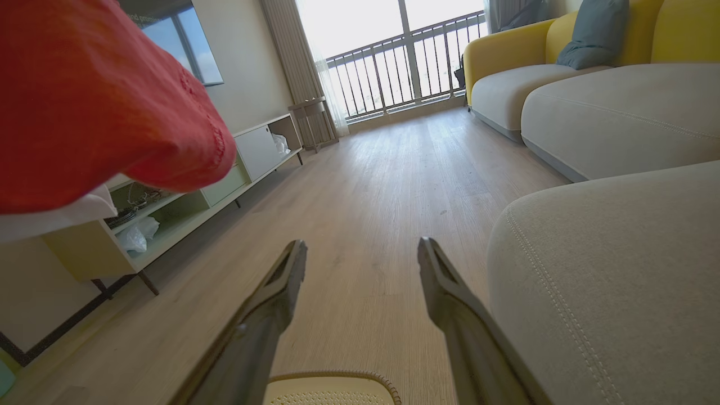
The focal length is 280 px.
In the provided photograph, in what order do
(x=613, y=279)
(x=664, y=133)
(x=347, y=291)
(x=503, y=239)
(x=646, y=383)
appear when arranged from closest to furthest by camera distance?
(x=646, y=383), (x=613, y=279), (x=503, y=239), (x=664, y=133), (x=347, y=291)

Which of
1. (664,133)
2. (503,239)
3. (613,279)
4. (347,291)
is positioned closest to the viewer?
(613,279)

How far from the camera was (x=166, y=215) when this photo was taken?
1.542m

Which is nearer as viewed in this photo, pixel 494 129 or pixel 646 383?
pixel 646 383

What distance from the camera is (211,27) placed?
217.2 cm

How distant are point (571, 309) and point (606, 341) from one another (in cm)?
4.1

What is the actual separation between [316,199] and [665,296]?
1610 millimetres

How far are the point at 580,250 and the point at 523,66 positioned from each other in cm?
214.2

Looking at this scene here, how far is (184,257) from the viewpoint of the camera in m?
1.504

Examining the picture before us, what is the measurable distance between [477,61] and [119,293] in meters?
2.892

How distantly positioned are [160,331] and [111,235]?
41.6 cm

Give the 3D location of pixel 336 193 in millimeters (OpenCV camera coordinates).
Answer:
(-143, -54, 1729)

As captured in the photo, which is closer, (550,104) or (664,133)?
(664,133)

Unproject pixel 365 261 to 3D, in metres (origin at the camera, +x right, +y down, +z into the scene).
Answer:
(0.021, 0.217, 1.006)

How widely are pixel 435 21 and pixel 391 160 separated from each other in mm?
2004

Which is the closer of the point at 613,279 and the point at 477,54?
the point at 613,279

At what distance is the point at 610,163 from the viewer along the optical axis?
776 millimetres

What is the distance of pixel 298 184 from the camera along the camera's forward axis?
214.8 centimetres

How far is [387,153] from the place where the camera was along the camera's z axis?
7.188 ft

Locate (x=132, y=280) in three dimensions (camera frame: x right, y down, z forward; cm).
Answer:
(-118.8, 41.0, 141.5)

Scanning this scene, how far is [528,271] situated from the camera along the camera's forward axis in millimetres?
335

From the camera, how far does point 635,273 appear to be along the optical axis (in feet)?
0.809

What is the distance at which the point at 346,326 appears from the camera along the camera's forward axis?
0.761m
